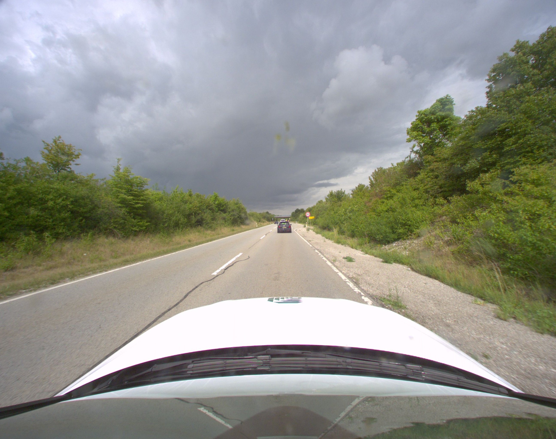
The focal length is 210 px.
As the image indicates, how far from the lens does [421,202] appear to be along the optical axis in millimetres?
11759

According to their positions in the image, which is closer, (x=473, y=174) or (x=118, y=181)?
(x=473, y=174)

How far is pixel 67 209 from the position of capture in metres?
10.4

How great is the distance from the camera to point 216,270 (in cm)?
657

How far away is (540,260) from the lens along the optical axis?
4630 millimetres

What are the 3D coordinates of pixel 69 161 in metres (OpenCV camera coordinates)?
(-12.77, -3.39, 12.52)

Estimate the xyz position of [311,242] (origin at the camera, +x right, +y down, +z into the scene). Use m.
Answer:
(1.99, 1.66, 14.18)

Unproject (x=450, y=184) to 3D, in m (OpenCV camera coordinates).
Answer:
(9.02, -1.78, 11.10)

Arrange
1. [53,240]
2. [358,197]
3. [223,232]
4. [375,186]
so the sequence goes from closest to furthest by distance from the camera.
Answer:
1. [53,240]
2. [375,186]
3. [358,197]
4. [223,232]

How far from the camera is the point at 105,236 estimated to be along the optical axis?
12.3 metres

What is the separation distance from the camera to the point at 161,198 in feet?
72.1

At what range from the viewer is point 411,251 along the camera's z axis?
8.29m

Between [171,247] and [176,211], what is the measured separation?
9.26 metres

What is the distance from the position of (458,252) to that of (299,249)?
6125 millimetres

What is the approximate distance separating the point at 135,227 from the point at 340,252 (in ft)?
46.5

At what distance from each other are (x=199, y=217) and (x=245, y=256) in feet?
62.7

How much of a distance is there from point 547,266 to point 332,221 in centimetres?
1882

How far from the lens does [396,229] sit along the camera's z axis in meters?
11.1

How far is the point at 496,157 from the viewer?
8.78 metres

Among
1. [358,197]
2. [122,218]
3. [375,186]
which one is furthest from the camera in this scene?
[358,197]

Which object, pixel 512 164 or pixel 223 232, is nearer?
pixel 512 164

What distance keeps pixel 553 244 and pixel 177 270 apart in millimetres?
9123

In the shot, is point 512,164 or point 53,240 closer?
point 512,164
